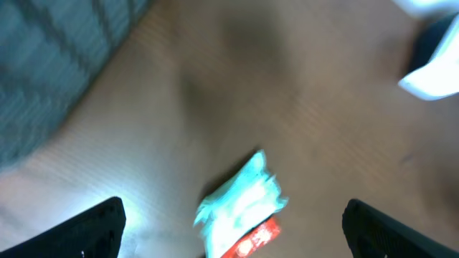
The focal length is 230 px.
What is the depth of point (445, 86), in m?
0.387
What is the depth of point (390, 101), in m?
0.404
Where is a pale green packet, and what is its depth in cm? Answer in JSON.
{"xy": [246, 200], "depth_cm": 29.9}
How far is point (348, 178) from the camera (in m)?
0.372
